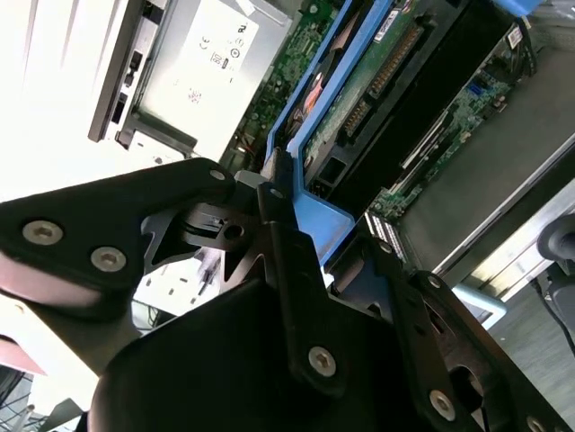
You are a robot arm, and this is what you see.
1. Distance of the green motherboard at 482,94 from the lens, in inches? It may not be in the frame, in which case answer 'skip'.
around 15.9 inches
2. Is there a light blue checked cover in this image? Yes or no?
no
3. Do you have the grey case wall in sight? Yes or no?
yes
